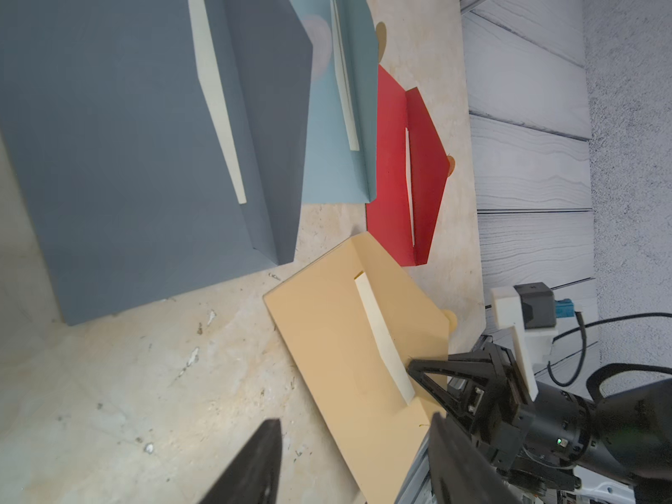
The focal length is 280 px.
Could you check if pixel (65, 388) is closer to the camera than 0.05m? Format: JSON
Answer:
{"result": false}
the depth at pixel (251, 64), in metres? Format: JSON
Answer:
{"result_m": 0.186}
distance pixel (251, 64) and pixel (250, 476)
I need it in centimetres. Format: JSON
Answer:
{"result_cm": 20.3}
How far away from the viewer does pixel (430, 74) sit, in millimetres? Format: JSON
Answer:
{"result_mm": 465}
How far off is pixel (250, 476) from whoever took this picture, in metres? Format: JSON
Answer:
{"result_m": 0.065}
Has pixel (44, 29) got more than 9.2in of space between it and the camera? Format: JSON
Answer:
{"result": false}
